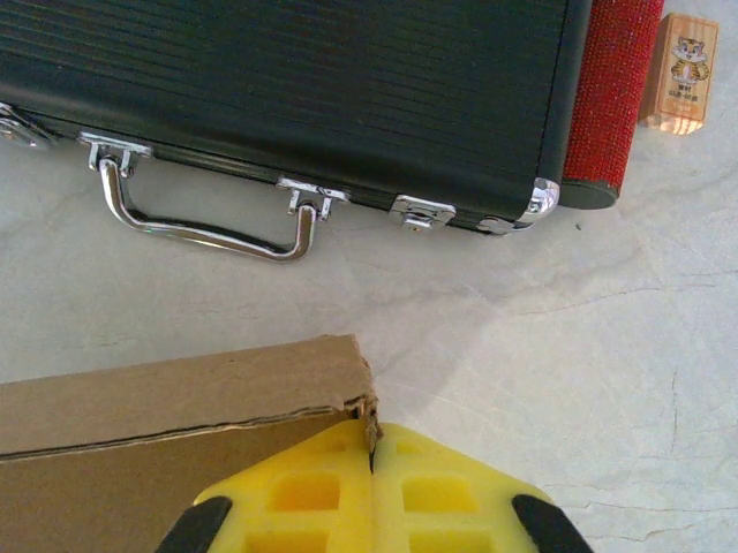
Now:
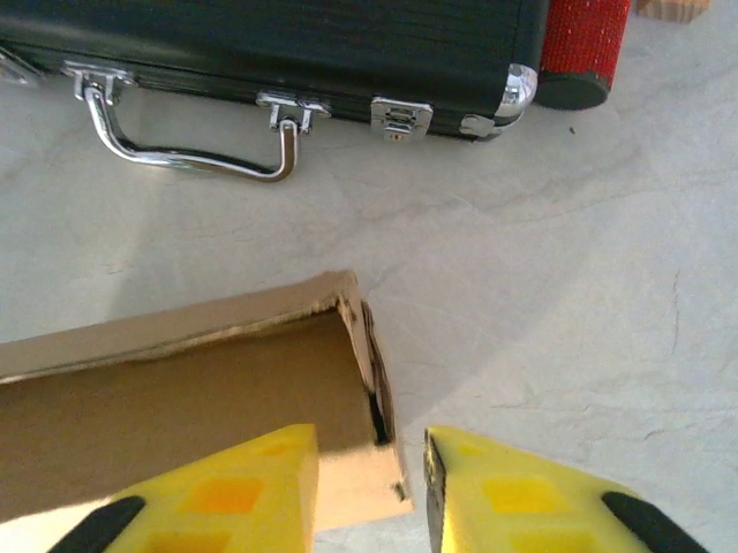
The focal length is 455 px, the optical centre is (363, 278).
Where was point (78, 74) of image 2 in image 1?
[94, 145]
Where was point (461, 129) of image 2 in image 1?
[479, 226]
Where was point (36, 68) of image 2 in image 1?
[48, 133]
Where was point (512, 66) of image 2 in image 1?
[538, 179]
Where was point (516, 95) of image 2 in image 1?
[538, 204]
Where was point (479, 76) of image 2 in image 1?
[504, 186]
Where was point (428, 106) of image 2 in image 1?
[451, 207]
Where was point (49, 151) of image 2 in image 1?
[50, 213]
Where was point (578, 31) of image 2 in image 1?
[591, 142]
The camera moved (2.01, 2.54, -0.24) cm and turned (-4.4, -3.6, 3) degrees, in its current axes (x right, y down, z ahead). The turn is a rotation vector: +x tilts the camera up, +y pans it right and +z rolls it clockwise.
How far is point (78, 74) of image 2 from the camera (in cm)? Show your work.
Same point in image 1: (94, 145)
Lens distortion: small
Corrected for the turn = (94, 145) rotated by (4.4, 3.6, -3) degrees = (118, 125)
Disparity in y = 125 - 74 = 51 px
Pixels from centre = 125 - 278 = -153 px
Depth = (focal length * move down - pixels from centre * move ahead) / disparity = (455 * 2.54 - (-153) * (-0.24)) / 51 = (1155.7 - 36.72) / 51 = 1118.98 / 51 = 21.9 cm
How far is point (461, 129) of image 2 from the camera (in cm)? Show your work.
Same point in image 1: (479, 226)
Lens distortion: small
Corrected for the turn = (479, 226) rotated by (4.4, 3.6, -3) degrees = (508, 182)
Disparity in y = 182 - 129 = 53 px
Pixels from centre = 182 - 278 = -96 px
Depth = (focal length * move down - pixels from centre * move ahead) / disparity = (455 * 2.54 - (-96) * (-0.24)) / 53 = (1155.7 - 23.04) / 53 = 1132.66 / 53 = 21.4 cm
